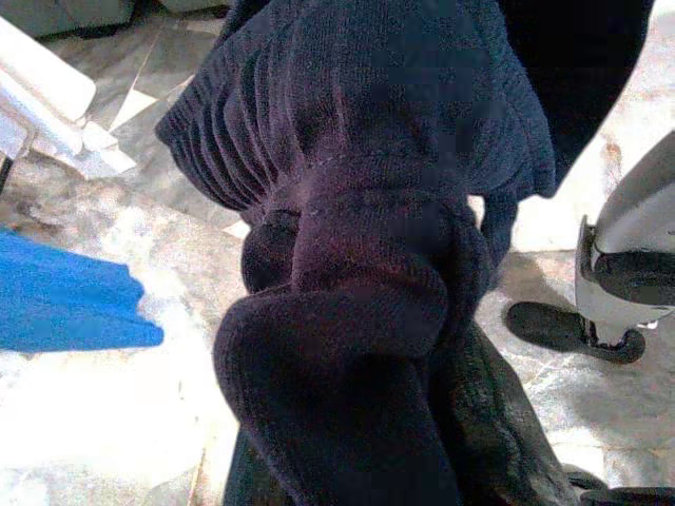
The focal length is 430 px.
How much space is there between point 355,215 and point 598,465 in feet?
2.281

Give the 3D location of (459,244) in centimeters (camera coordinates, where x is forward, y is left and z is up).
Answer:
(6.6, -1.8, 0.1)

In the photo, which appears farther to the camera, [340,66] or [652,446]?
[652,446]

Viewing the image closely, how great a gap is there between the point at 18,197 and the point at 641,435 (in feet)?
4.329

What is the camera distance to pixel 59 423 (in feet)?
2.608

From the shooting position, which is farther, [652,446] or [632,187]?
[652,446]

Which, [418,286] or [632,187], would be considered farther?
[632,187]

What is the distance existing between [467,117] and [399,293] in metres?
0.040

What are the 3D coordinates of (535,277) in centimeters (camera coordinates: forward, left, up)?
(70.1, -32.1, -4.1)

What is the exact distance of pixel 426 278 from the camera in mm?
61

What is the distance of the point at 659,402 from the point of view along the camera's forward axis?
1.963 feet

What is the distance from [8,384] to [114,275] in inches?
13.42

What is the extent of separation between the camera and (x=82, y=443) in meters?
0.770

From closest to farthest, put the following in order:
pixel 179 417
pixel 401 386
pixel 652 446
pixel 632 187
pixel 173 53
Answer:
pixel 401 386 → pixel 632 187 → pixel 652 446 → pixel 179 417 → pixel 173 53

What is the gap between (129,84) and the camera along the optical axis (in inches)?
42.28

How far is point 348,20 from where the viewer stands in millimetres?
74

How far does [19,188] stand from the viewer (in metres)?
1.019

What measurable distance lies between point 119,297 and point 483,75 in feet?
2.722

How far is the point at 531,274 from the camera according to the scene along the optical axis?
27.72 inches

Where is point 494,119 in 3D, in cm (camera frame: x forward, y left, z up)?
(8.6, -3.1, 2.7)

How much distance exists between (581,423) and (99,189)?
104.6 cm

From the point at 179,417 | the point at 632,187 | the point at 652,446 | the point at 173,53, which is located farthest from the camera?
the point at 173,53

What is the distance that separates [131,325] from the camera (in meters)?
0.759
